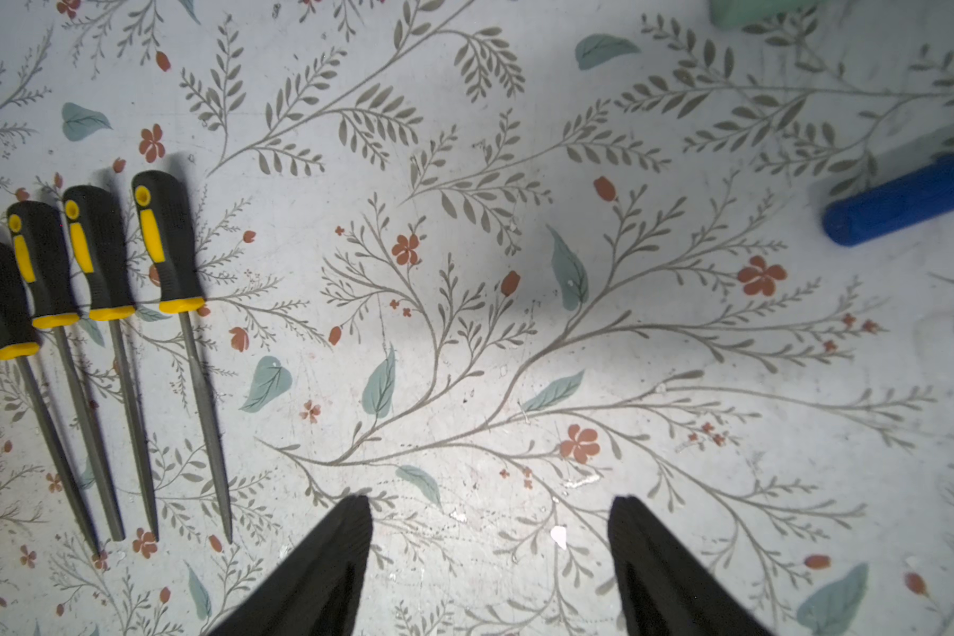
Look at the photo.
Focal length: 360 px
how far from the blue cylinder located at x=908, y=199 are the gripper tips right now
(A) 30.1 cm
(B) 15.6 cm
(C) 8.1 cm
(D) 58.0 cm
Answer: B
